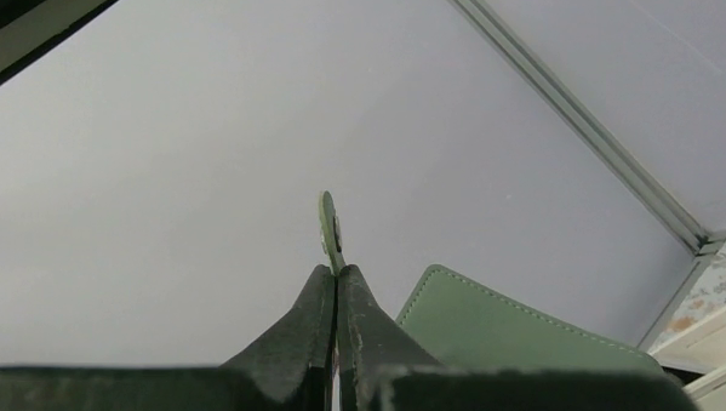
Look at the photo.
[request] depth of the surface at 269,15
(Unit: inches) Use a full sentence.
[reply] From the viewpoint of this photo, the surface at 269,15 is 32.4 in away.
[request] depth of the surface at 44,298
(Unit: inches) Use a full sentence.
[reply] From the viewpoint of this photo, the surface at 44,298 is 26.4 in away.
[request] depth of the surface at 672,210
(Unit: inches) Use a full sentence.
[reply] From the viewpoint of this photo, the surface at 672,210 is 35.9 in away.
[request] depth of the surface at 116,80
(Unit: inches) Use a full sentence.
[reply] From the viewpoint of this photo, the surface at 116,80 is 29.4 in away.
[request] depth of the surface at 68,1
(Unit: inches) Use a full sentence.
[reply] From the viewpoint of this photo, the surface at 68,1 is 89.0 in away.
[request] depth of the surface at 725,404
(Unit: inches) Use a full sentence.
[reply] From the viewpoint of this photo, the surface at 725,404 is 21.5 in away.
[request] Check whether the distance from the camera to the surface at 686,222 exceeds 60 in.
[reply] no
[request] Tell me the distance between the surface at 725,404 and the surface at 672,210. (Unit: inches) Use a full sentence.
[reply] Between the surface at 725,404 and the surface at 672,210, the distance is 17.4 in.
